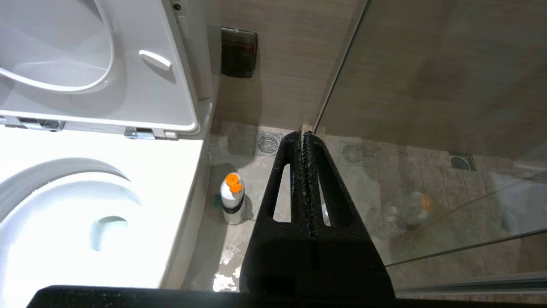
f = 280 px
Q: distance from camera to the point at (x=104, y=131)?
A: Roughly 52.3 cm.
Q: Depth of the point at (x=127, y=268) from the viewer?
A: Roughly 57.7 cm.
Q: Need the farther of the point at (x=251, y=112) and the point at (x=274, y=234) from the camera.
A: The point at (x=251, y=112).
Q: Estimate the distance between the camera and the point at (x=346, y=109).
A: Roughly 89.6 cm.
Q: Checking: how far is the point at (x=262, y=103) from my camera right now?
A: Roughly 94.5 cm.
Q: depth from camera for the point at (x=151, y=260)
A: Roughly 44.0 cm.
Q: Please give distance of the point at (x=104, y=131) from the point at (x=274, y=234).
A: Roughly 55.6 cm.
